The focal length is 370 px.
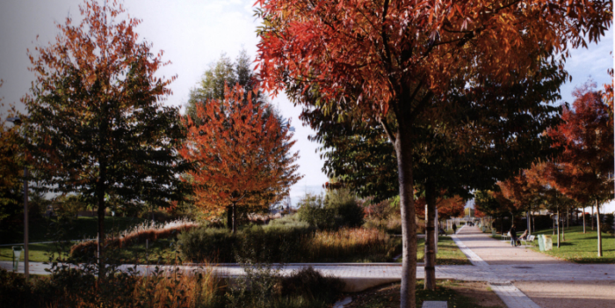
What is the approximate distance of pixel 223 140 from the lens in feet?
52.0

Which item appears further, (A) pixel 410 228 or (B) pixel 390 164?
(B) pixel 390 164

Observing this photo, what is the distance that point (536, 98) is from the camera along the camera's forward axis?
7.06m

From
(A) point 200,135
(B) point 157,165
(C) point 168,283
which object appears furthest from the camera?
(A) point 200,135

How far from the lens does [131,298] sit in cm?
537

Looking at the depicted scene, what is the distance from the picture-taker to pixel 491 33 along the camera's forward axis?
4.16 meters

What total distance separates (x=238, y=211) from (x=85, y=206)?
1165 cm

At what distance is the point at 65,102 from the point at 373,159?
7.93 meters

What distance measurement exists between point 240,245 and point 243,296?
7190 mm

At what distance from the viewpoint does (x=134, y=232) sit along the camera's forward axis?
2098 cm

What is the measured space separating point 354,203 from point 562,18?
21920 millimetres

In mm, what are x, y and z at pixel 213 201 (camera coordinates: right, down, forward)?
(-4141, 2119, 16469)

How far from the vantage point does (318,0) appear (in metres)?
5.00

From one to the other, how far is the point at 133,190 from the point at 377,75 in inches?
315

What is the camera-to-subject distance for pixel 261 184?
15930 millimetres

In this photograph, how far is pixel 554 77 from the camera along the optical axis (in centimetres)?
720

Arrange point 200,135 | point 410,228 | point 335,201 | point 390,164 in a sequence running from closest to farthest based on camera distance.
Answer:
point 410,228 → point 390,164 → point 200,135 → point 335,201

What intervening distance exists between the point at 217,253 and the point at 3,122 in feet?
26.8

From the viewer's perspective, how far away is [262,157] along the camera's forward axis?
1625 cm

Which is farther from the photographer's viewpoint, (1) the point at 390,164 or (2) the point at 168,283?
(1) the point at 390,164

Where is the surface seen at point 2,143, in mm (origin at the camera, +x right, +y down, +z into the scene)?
(-8511, -306, 10375)

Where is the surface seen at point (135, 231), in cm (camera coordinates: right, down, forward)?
(-979, 443, 2122)
